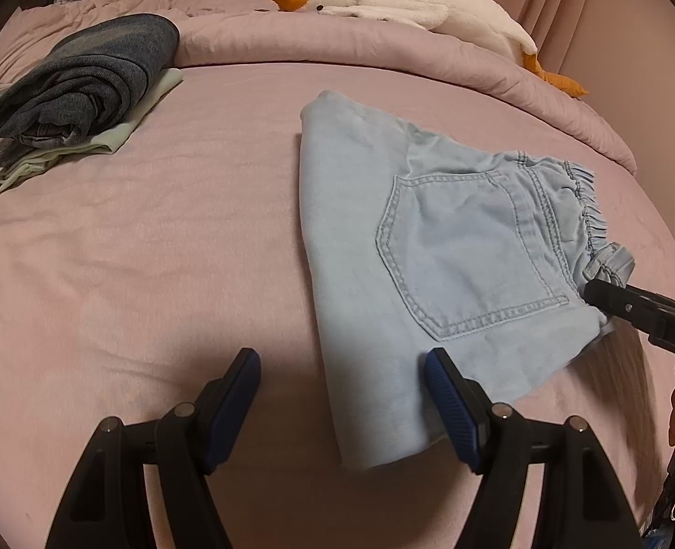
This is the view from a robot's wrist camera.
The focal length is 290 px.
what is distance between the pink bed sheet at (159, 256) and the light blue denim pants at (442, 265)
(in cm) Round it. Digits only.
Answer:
14
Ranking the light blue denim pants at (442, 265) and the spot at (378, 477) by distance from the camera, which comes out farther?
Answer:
light blue denim pants at (442, 265)
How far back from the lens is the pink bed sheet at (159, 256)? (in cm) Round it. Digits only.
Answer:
13
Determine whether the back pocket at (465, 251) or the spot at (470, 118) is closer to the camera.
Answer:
back pocket at (465, 251)
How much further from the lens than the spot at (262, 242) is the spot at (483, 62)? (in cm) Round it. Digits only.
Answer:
19
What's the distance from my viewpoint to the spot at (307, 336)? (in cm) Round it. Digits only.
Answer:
12
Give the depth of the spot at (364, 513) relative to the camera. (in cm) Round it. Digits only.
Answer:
8
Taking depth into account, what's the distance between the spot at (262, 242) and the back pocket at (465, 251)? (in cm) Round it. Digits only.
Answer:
11
